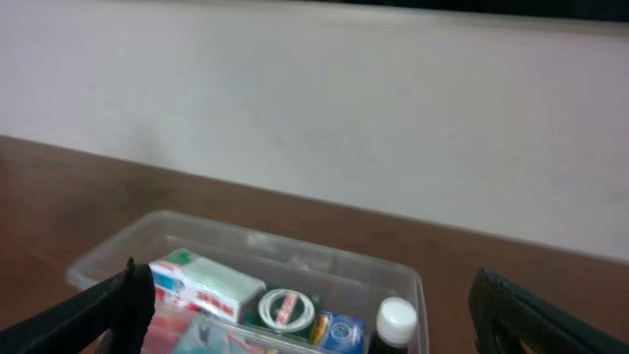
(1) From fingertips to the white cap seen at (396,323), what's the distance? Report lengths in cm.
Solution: 18.5 cm
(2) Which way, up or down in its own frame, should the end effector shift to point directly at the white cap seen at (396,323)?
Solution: down
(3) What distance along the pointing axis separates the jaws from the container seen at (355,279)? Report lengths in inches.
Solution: 8.0 in
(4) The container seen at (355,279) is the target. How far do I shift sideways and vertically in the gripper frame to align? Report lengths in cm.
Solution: 4.7 cm right and 18.2 cm down
